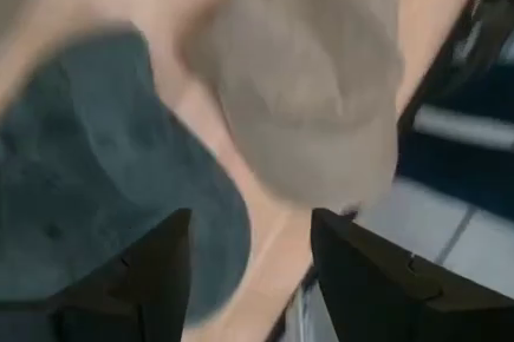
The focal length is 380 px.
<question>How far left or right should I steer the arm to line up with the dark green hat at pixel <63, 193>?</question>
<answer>Approximately 0.108 meters left.</answer>
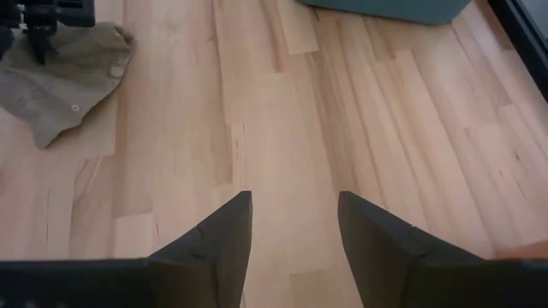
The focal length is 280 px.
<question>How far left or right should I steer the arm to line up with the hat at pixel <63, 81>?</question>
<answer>Approximately 0.260 meters left.</answer>
